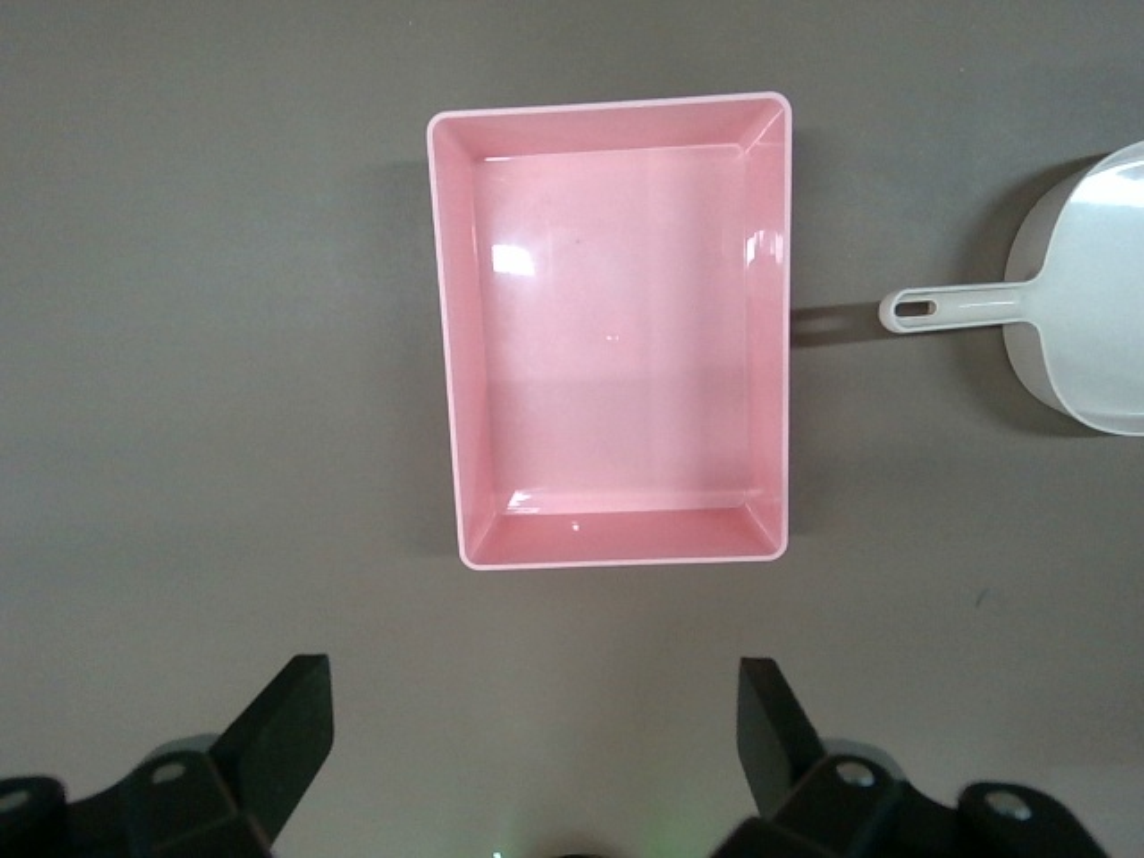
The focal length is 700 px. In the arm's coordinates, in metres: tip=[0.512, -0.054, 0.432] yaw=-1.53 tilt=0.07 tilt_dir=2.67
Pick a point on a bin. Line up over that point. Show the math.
Bin: at (608, 342)
Where the gripper would land: (583, 434)
Gap right in the image ≈ 0.022 m
Gap up in the image ≈ 0.077 m
Image right, in the arm's axes = (cos(yaw), sin(yaw)) = (cos(-1.53), sin(-1.53)) = (0.041, -0.999)
Image up, in the arm's axes = (-sin(yaw), cos(yaw)) = (0.999, 0.041)
Move = gap right × image right + gap up × image up = 0.022 × (0.041, -0.999) + 0.077 × (0.999, 0.041) = (0.078, -0.019) m
Goal = tip + move = (0.512, -0.054) + (0.078, -0.019) = (0.590, -0.073) m
Length of the move = √(0.078² + (-0.019)²) = 0.080 m
Lined up to begin with (within 0.02 m)? 0.080 ≥ 0.02, so no
